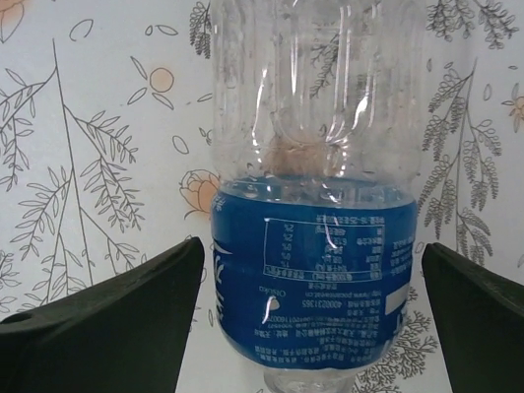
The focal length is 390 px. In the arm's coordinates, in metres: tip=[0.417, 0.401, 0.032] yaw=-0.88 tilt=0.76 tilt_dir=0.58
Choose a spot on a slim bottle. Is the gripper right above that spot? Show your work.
Slim bottle: at (316, 44)
Spot straight below the gripper: (312, 251)
Error right in the image ≈ 0.003 m
Error up in the image ≈ 0.081 m
Image right, in the arm's axes = (cos(yaw), sin(yaw)) = (cos(-0.88), sin(-0.88)) = (0.637, -0.771)
Image up, in the arm's axes = (-sin(yaw), cos(yaw)) = (0.771, 0.637)
Move = error right × image right + error up × image up = 0.003 × (0.637, -0.771) + 0.081 × (0.771, 0.637) = (0.064, 0.049) m
New position = tip + move = (0.417, 0.401) + (0.064, 0.049) = (0.481, 0.450) m
Length of the move = √(0.064² + 0.049²) = 0.081 m
Lined up (within 0.02 m)? 0.081 ≥ 0.02, so no
